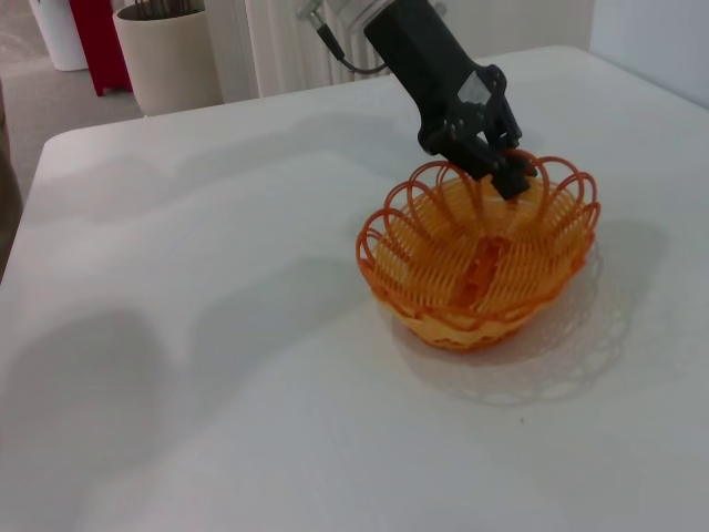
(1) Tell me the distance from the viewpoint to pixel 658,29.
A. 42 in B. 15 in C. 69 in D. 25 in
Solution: D.
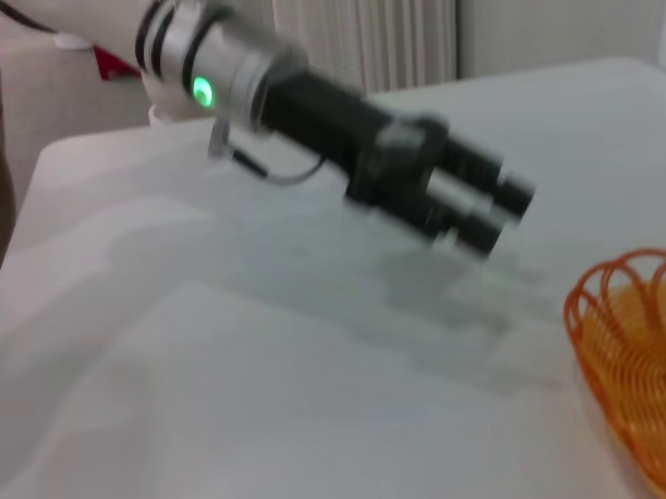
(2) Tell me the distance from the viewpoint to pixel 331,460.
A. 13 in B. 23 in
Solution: A.
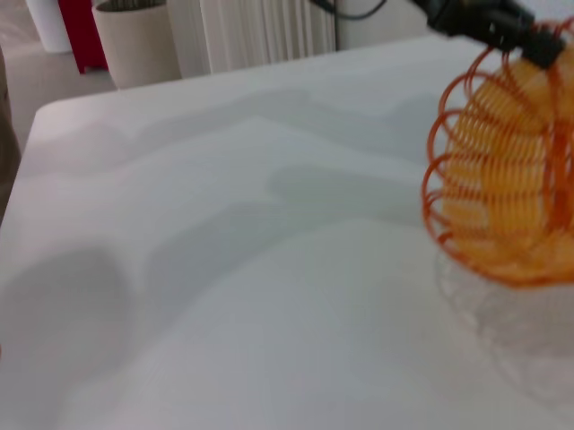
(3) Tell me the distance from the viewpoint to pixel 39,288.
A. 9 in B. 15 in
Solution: B.
